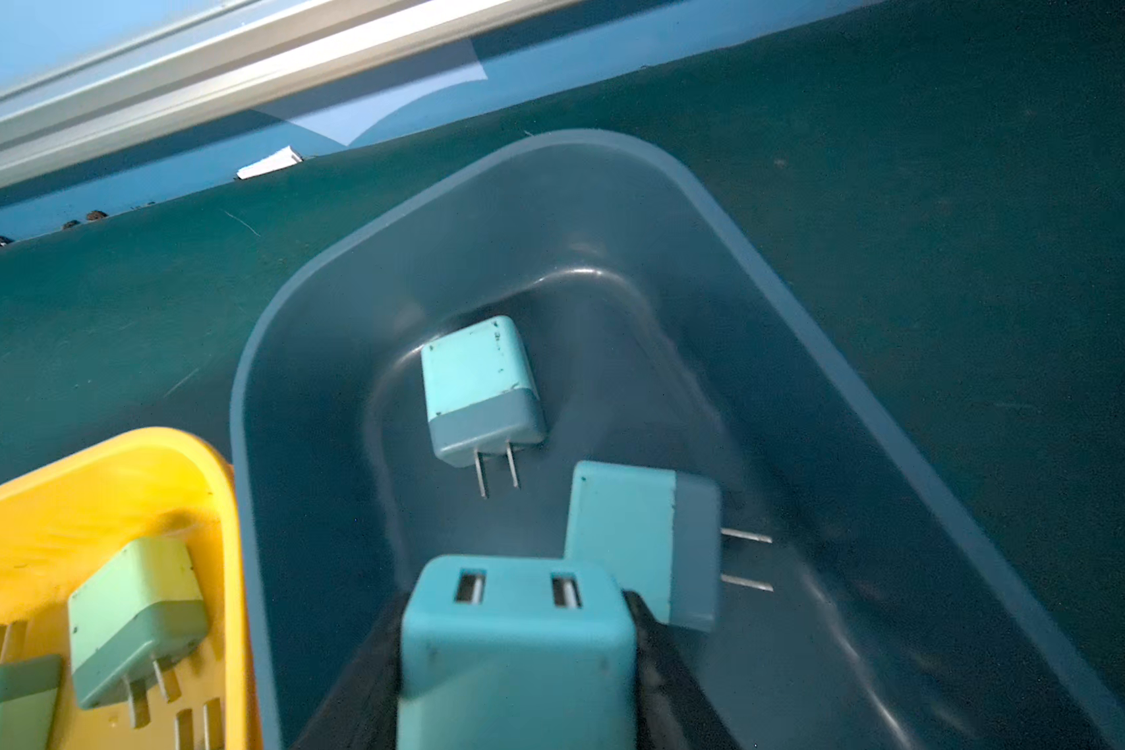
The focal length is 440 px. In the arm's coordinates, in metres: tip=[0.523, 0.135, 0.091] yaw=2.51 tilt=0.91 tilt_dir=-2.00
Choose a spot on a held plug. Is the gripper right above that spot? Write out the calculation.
Held plug: pixel (517, 636)
Going straight down, the gripper lands at: (521, 632)
Gap right in the picture ≈ 0.005 m
Gap up in the picture ≈ 0.001 m
Picture right, in the arm's axes = (cos(yaw), sin(yaw)) = (cos(2.51), sin(2.51)) = (-0.807, 0.590)
Picture up, in the arm's axes = (-sin(yaw), cos(yaw)) = (-0.590, -0.807)
Move = gap right · picture right + gap up · picture up = 0.005 · (-0.807, 0.590) + 0.001 · (-0.590, -0.807) = (-0.005, 0.002) m
Goal = tip + move = (0.523, 0.135) + (-0.005, 0.002) = (0.518, 0.137) m
Length of the move = √((-0.005)² + 0.002²) = 0.005 m
Lined up (within 0.02 m)? 0.005 < 0.02, so yes
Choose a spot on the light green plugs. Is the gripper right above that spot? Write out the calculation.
Light green plugs: pixel (137, 617)
Going straight down, the gripper lands at: (521, 632)
Gap right in the picture ≈ -0.164 m
Gap up in the picture ≈ -0.003 m
Picture right, in the arm's axes = (cos(yaw), sin(yaw)) = (cos(2.51), sin(2.51)) = (-0.807, 0.590)
Picture up, in the arm's axes = (-sin(yaw), cos(yaw)) = (-0.590, -0.807)
Move = gap right · picture right + gap up · picture up = -0.164 · (-0.807, 0.590) + (-0.003) · (-0.590, -0.807) = (0.134, -0.094) m
Goal = tip + move = (0.523, 0.135) + (0.134, -0.094) = (0.657, 0.041) m
Length of the move = √(0.134² + (-0.094)²) = 0.164 m
Lined up (within 0.02 m)? 0.164 ≥ 0.02, so no
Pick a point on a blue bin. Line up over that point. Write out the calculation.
Blue bin: pixel (756, 287)
Going straight down, the gripper lands at: (521, 632)
Gap right in the picture ≈ 0.063 m
Gap up in the picture ≈ 0.075 m
Picture right, in the arm's axes = (cos(yaw), sin(yaw)) = (cos(2.51), sin(2.51)) = (-0.807, 0.590)
Picture up, in the arm's axes = (-sin(yaw), cos(yaw)) = (-0.590, -0.807)
Move = gap right · picture right + gap up · picture up = 0.063 · (-0.807, 0.590) + 0.075 · (-0.590, -0.807) = (-0.095, -0.023) m
Goal = tip + move = (0.523, 0.135) + (-0.095, -0.023) = (0.428, 0.112) m
Length of the move = √((-0.095)² + (-0.023)²) = 0.098 m
Lined up before moving (within 0.02 m)? 0.098 ≥ 0.02, so no
